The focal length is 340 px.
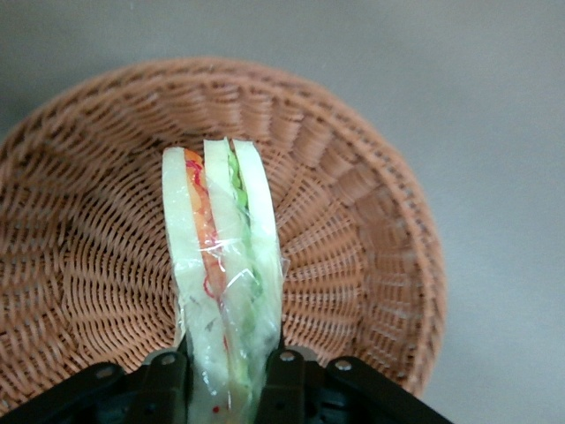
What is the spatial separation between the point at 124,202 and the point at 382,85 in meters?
0.200

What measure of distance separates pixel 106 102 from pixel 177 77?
4.1 centimetres

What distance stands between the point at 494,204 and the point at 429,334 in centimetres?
12.4

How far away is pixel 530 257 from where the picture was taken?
0.902ft

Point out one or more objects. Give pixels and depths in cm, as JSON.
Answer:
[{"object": "woven basket", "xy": [353, 203], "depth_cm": 23.4}, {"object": "sandwich", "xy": [225, 266], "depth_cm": 13.5}]

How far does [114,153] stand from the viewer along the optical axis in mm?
222

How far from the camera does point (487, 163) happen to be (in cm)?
26.2

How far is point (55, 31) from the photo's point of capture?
8.95 inches

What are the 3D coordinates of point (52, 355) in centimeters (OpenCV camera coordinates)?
(-16.0, 9.6, 23.4)

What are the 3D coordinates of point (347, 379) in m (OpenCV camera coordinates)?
(0.019, 0.050, 0.104)

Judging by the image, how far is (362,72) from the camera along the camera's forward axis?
9.66 inches

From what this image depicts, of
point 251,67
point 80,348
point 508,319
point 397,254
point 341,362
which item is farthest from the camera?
point 508,319

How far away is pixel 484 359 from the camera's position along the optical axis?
284mm

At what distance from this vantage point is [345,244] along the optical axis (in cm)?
24.5

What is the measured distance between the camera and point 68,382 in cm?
10.4

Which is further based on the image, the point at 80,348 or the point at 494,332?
the point at 494,332

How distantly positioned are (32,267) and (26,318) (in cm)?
3.4

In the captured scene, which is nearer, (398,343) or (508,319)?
(398,343)
